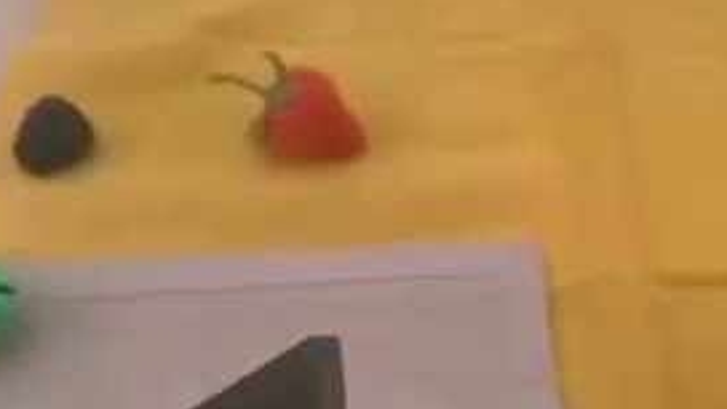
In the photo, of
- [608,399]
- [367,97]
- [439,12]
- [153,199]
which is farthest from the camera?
[439,12]

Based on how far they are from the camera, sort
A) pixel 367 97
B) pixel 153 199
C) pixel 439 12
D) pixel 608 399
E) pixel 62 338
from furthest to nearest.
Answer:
pixel 439 12, pixel 367 97, pixel 153 199, pixel 62 338, pixel 608 399

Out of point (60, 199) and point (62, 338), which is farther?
point (60, 199)

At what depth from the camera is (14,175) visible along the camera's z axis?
12.47 inches

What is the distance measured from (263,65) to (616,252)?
153mm

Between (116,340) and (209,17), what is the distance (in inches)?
5.84

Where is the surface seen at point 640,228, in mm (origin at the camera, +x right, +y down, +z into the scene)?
(92, 8, 281)

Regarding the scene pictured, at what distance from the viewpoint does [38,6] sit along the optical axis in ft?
1.229

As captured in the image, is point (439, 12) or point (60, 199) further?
point (439, 12)

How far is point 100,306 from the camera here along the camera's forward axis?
0.913 feet

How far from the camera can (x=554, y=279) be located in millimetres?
271

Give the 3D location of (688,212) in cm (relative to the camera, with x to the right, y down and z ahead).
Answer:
(11.0, 0.3, 28.4)

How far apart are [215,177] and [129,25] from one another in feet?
0.298

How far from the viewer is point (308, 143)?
30.0 cm

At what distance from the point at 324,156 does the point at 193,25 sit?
0.306ft

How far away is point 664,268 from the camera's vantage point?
0.889 feet

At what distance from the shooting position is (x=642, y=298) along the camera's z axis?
26.4 cm

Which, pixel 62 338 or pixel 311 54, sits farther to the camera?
pixel 311 54

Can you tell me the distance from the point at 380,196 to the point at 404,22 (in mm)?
90

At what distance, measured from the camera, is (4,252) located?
0.295 m

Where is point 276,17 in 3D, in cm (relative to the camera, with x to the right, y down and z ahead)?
(-3.3, -7.4, 36.0)

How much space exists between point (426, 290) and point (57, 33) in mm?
190

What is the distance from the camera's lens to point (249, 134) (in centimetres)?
32.0
